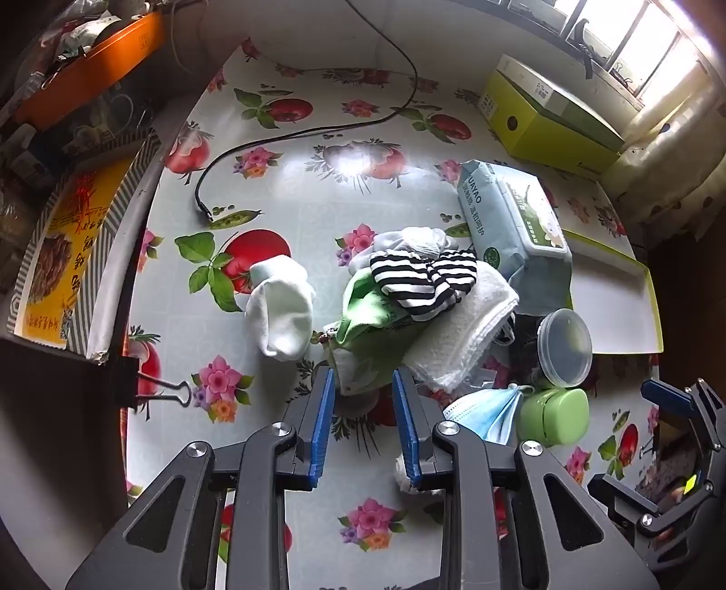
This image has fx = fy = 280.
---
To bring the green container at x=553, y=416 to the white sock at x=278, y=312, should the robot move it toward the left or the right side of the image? left
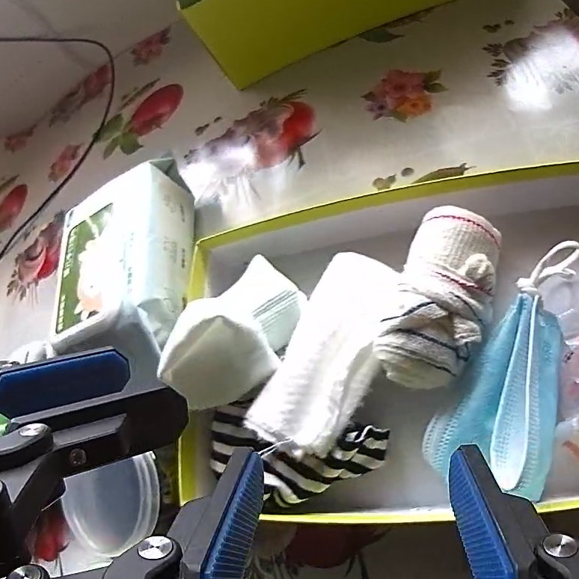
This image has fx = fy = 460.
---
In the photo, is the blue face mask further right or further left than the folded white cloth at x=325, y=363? right
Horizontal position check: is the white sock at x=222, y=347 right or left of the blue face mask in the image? left
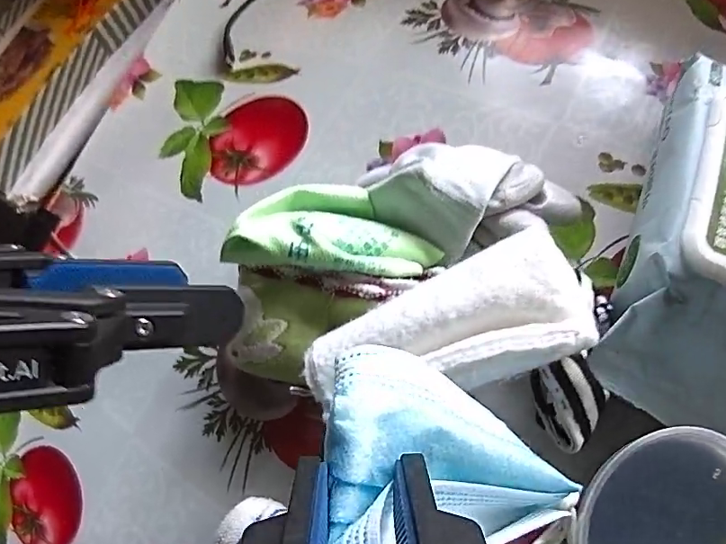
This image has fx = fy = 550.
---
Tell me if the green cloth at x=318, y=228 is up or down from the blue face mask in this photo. up
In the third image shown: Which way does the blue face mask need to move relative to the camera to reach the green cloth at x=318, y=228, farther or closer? farther
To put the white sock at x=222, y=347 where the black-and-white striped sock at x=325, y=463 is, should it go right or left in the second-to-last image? right
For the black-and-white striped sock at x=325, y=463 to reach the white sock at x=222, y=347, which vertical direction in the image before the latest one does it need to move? up
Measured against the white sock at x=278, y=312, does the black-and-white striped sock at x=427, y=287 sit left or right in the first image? right
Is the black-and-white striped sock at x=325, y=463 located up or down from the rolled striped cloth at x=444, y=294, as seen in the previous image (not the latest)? down
